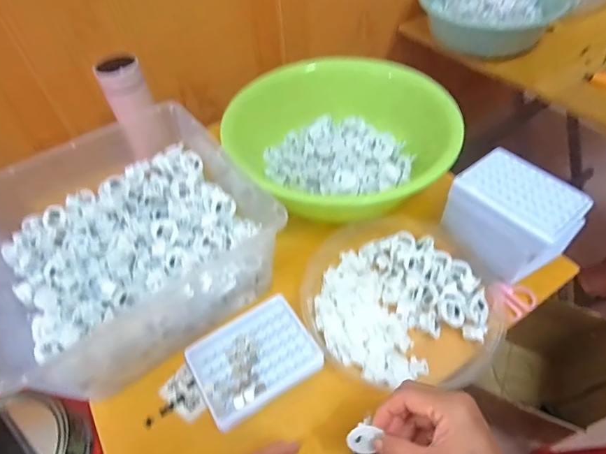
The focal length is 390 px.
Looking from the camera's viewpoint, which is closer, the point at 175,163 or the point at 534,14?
the point at 175,163

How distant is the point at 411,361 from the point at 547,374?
61.9cm

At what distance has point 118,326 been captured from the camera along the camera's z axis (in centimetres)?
39.8

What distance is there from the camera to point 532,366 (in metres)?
0.891

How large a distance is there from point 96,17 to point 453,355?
752 mm

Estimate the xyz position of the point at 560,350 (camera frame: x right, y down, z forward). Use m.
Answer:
(0.555, 0.266, 0.845)

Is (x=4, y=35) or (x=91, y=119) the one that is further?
(x=91, y=119)

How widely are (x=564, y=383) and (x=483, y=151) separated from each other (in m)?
0.678

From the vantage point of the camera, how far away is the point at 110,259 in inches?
19.43

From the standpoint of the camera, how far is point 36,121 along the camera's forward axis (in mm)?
676

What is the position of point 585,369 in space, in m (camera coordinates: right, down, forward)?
(0.582, 0.295, 0.810)

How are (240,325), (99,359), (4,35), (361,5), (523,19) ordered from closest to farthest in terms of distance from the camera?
(99,359), (240,325), (4,35), (523,19), (361,5)

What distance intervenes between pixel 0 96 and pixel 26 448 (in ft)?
1.764

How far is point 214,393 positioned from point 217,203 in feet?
0.776

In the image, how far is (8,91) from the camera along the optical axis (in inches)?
24.55

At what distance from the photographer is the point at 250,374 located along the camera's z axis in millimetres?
432

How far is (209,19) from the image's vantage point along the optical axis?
0.746 m

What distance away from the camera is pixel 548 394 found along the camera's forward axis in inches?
34.29

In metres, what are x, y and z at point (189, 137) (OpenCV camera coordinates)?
(-0.166, -0.130, 0.579)

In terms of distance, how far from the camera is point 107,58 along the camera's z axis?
1.809ft

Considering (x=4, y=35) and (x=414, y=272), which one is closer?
(x=414, y=272)

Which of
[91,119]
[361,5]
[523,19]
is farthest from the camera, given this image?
[361,5]

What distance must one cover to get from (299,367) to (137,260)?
0.241 meters
